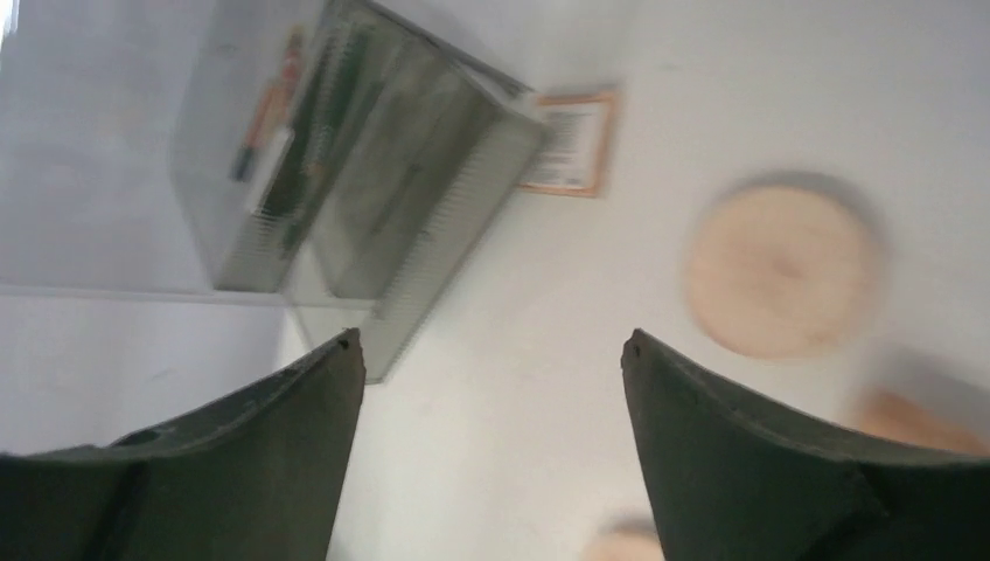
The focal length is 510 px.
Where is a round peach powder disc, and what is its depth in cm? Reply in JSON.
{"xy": [785, 251], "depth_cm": 24.9}
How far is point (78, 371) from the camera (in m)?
0.565
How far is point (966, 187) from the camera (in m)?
0.213
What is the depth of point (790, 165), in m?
0.260
